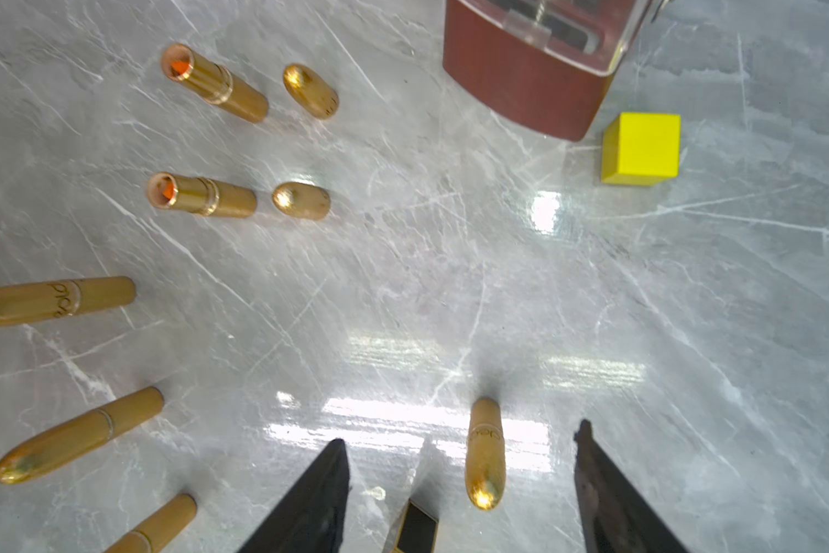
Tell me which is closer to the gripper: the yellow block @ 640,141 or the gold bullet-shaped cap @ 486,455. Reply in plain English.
Closest is the gold bullet-shaped cap.
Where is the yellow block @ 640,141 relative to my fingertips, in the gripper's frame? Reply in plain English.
The TCP reaches the yellow block @ 640,141 after a tool-frame translation of 0.087 m to the right, 0.050 m up and 0.126 m forward.
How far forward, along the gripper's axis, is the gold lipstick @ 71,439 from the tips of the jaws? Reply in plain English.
About 0.061 m along the axis.
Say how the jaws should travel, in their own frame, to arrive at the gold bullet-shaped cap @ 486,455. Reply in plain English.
Move the gripper 0.010 m to the right, 0.064 m down and 0.047 m forward.
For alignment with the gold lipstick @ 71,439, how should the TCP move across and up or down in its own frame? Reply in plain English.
The sideways and vertical offset from the gripper's axis to the gold lipstick @ 71,439 is 0.197 m to the left and 0.076 m down.
